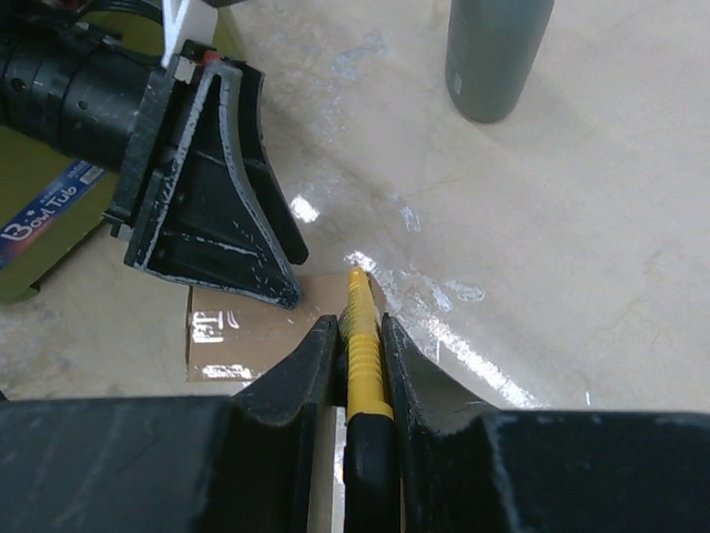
<question>Looking at this photo, would you say the spot at (x=368, y=127) is nearer to the camera than the spot at (x=550, y=359)? True or false?</question>
<answer>False</answer>
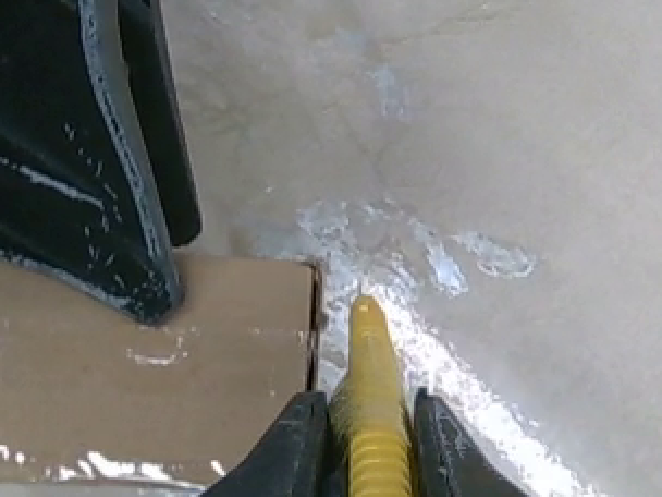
<question>Looking at this photo, would you say the spot at (x=46, y=395) is nearer to the camera than the spot at (x=519, y=271)? True or false?</question>
<answer>True</answer>
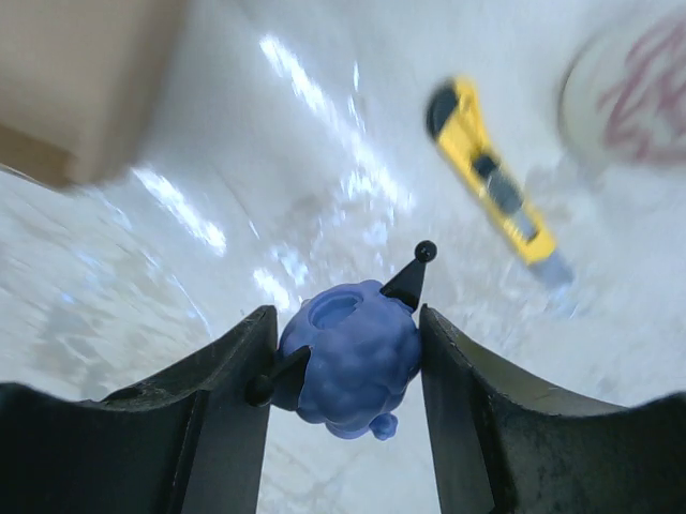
<question>Looking at this photo, would you say the spot at (x=595, y=390) is nearer to the camera than the spot at (x=33, y=82)? True or false?</question>
<answer>False</answer>
